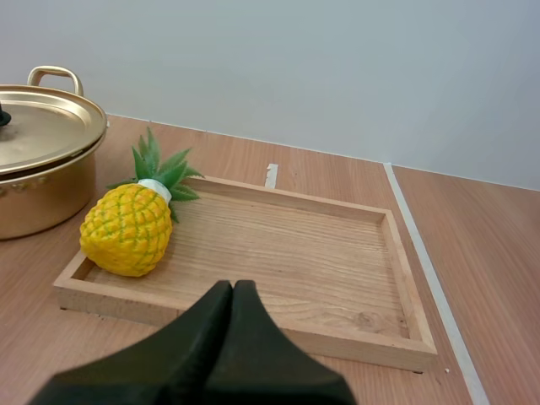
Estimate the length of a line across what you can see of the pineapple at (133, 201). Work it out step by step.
True size ≈ 5.3 cm
Edge pixels: (110, 187), (171, 224)
Size in the image = sqrt((171 - 110)^2 + (224 - 187)^2) = 71 px
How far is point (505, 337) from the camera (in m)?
0.267
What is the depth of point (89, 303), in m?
0.219
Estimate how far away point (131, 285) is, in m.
0.240
